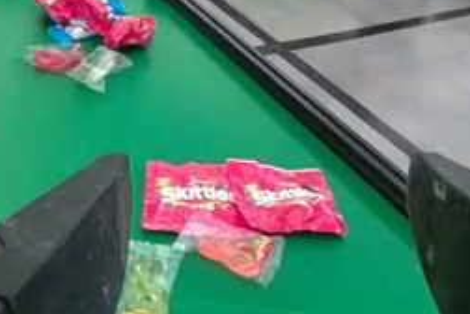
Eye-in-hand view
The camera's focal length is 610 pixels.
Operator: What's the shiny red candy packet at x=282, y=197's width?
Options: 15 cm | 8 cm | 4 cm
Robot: 8 cm
